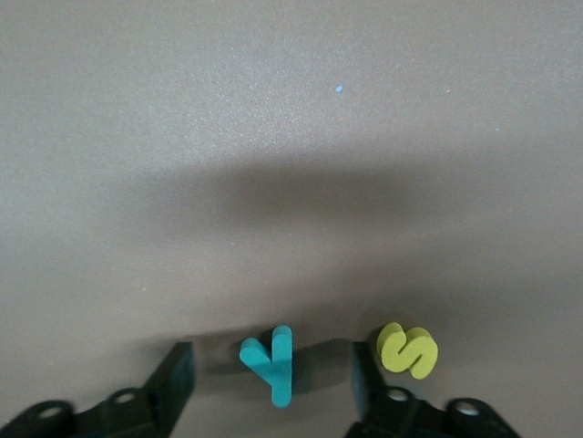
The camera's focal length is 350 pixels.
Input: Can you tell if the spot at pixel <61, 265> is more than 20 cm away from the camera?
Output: No.
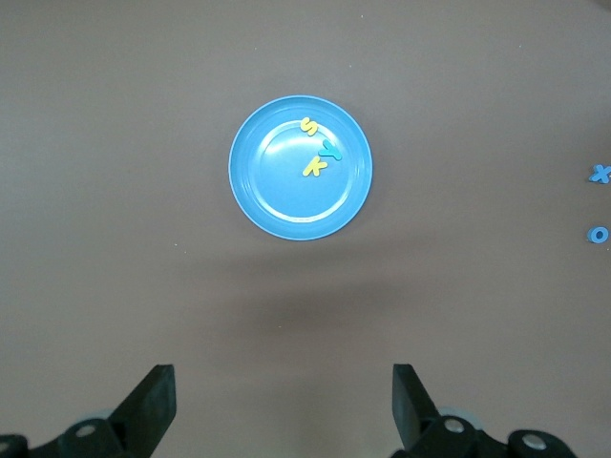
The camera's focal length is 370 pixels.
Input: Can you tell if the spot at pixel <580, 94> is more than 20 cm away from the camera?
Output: Yes.
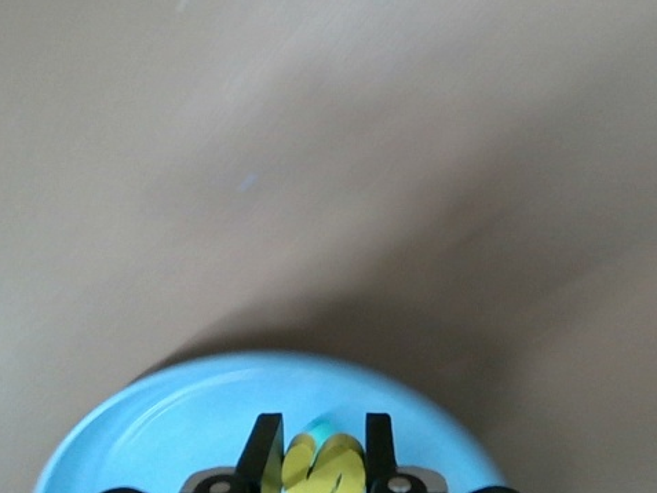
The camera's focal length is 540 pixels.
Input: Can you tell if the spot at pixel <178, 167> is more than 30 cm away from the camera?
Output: No.
